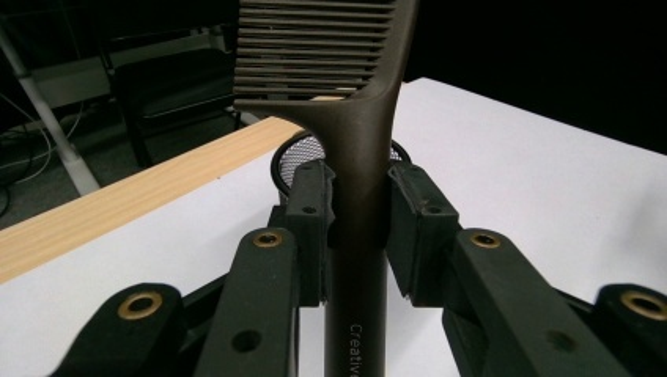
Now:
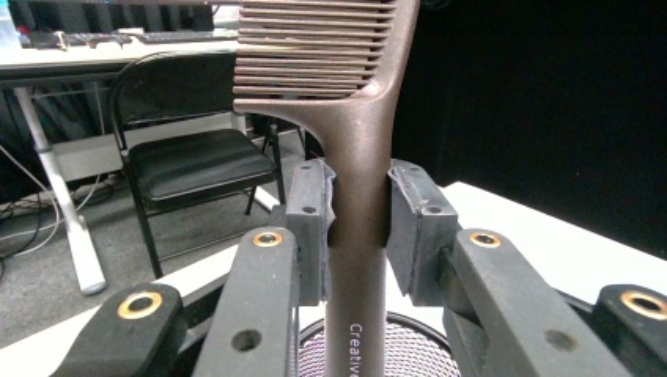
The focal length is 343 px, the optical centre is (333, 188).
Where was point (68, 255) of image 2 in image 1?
[67, 180]
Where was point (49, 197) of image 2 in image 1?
[37, 127]
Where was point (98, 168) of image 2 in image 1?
[82, 94]
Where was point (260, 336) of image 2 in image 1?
on the gripper
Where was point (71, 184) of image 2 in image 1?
[57, 111]
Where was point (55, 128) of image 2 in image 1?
[26, 52]
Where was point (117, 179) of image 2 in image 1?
[99, 108]
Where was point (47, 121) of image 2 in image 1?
[18, 45]
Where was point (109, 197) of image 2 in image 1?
[95, 126]
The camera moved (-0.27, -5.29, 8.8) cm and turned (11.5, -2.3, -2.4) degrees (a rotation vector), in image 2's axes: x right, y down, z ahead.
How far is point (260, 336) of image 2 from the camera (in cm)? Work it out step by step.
In image 1: it moves with the camera, so can't triangulate
Depth ≈ 5.1 cm
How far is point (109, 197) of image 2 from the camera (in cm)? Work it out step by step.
In image 1: (95, 126)
Lens distortion: small
Without the rotation = (95, 126) rotated by (-11.5, 2.3, 2.4) degrees = (120, 187)
Disparity in x = 120 - 109 = 11 px
Pixels from centre = 120 - 333 = -213 px
Depth = (focal length · move right - pixels from centre · move ahead) / disparity = (343 · (-0.27) - (-213) · 8.8) / 11 = (-92.61 - (-1874.4)) / 11 = 1781.79 / 11 = 162.0 cm
